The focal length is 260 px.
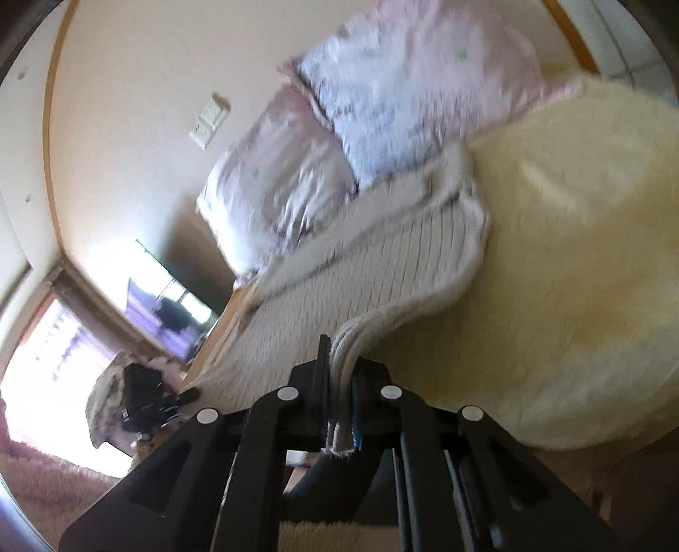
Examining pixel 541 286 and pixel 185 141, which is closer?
pixel 541 286

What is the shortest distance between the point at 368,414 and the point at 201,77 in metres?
0.906

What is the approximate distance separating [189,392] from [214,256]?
0.812 m

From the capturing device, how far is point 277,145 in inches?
21.01

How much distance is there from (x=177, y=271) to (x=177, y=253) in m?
0.089

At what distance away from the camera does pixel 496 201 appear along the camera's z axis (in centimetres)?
22.0

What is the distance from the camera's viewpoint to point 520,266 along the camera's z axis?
156 millimetres

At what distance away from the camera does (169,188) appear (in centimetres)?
85.6

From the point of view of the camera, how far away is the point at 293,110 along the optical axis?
0.498 metres

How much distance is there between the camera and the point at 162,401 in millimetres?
311

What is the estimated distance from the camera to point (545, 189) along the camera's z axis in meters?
0.173

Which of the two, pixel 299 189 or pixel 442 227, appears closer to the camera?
pixel 442 227

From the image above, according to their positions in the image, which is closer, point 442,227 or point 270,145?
point 442,227

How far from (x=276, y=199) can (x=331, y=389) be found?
1.874ft

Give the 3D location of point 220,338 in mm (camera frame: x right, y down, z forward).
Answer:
(-307, 162, 618)

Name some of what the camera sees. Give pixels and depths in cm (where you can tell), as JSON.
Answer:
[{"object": "yellow blanket", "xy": [573, 254]}, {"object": "bright window", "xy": [51, 339]}, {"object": "garment", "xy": [382, 263], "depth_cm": 28.4}]

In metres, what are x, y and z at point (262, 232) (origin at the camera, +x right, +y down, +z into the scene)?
(-0.196, -0.112, 0.647)

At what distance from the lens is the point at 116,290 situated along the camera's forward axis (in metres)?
1.665
